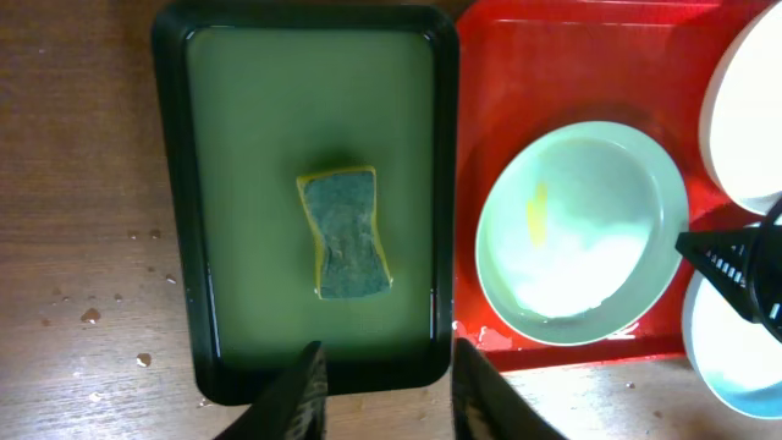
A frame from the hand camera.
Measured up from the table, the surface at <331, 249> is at 2 centimetres.
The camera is 30 centimetres above the table.
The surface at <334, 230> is 2 centimetres above the table.
